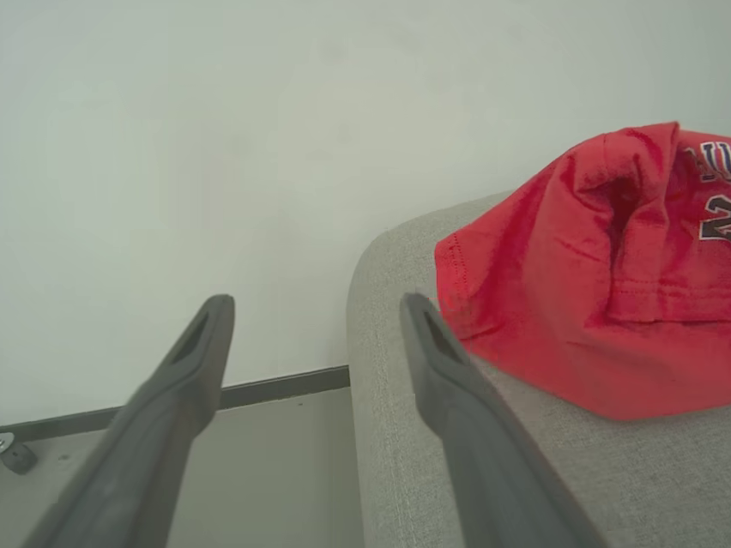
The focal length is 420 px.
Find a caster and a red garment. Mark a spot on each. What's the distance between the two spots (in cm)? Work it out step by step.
Caster: at (18, 457), depth: about 73.1 cm
Red garment: at (647, 283), depth: about 19.1 cm
Offset in the image plane: about 77.5 cm
Depth offset = 73.1 - 19.1 = 54.0 cm
Total distance = sqrt(offset in the image plane^2 + depth offset^2) = sqrt(77.5^2 + 54.0^2) = 94.5 cm
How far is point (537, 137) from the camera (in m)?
0.479
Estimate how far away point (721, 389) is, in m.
0.187
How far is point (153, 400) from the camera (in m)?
0.078
